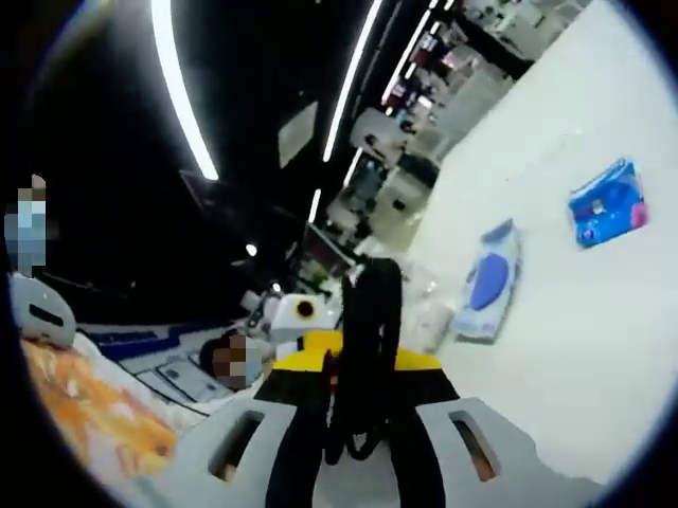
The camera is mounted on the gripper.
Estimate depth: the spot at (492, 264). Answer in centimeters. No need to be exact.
35

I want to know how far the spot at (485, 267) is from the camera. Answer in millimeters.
361

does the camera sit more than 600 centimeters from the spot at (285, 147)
No

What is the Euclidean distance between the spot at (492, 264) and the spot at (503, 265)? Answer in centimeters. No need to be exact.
3

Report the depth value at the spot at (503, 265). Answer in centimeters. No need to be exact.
32

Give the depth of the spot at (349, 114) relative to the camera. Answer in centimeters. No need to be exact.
450

